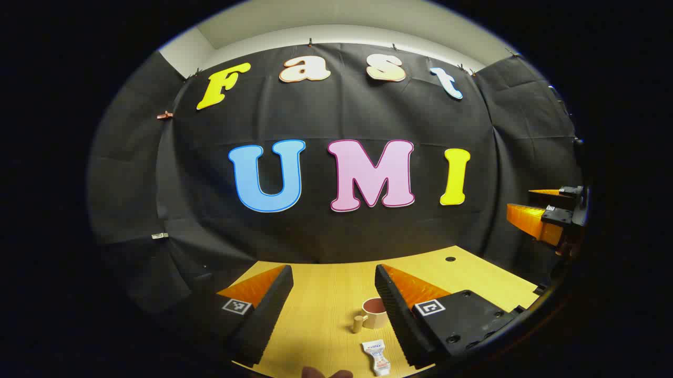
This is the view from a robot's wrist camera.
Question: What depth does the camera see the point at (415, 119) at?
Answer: approx. 611 mm

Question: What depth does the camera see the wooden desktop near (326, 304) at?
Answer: approx. 421 mm

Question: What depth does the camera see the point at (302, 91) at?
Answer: approx. 564 mm

